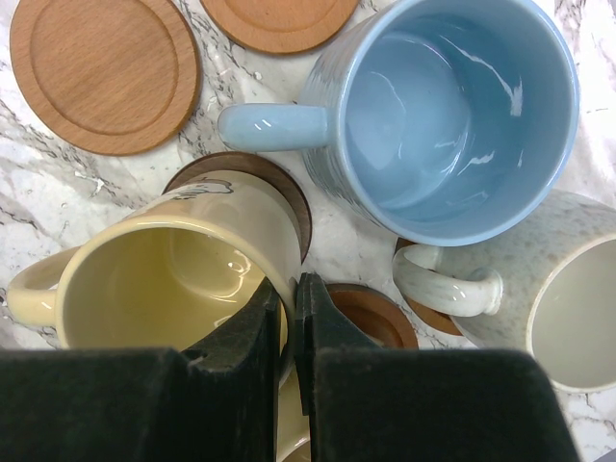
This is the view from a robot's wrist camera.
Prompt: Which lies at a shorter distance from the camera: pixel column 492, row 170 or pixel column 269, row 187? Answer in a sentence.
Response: Checking pixel column 492, row 170 against pixel column 269, row 187, the one with less depth is pixel column 492, row 170.

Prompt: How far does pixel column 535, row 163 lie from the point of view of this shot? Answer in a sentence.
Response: The distance from the camera to pixel column 535, row 163 comes out to 15.1 cm.

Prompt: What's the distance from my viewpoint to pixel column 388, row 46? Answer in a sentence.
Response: By my estimate, pixel column 388, row 46 is 19.6 cm from the camera.

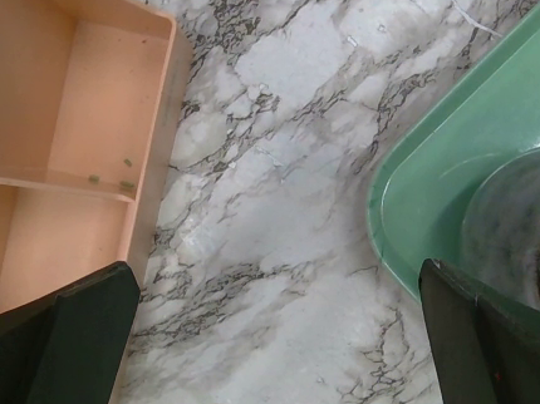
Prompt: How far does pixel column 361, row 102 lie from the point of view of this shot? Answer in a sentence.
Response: The distance from the camera to pixel column 361, row 102 comes out to 25.8 cm.

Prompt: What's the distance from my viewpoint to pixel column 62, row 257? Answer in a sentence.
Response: By my estimate, pixel column 62, row 257 is 24.3 cm from the camera.

